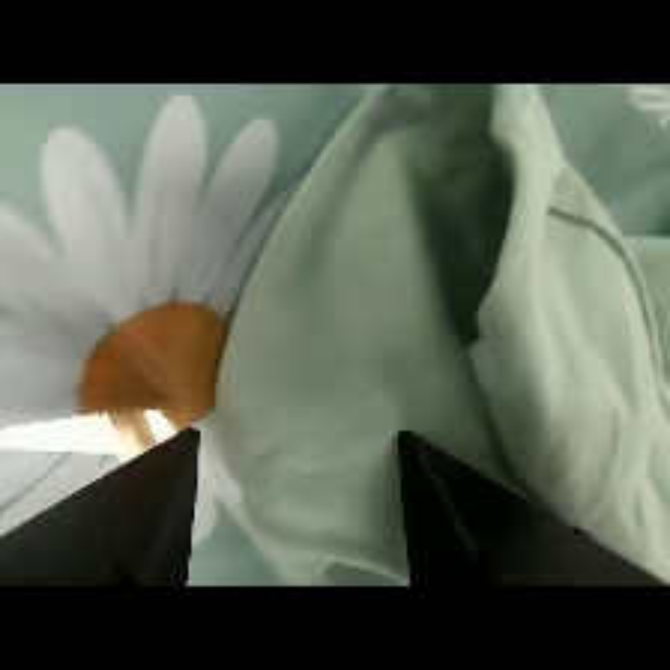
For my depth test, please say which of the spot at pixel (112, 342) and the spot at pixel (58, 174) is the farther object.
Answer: The spot at pixel (112, 342)
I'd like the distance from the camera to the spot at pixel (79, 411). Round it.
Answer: 16 cm
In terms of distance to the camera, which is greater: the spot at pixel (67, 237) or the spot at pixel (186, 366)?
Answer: The spot at pixel (186, 366)
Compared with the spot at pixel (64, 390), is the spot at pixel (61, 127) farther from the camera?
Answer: No
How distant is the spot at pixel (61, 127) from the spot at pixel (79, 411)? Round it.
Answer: 6 cm
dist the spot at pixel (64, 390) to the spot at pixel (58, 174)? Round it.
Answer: 5 cm
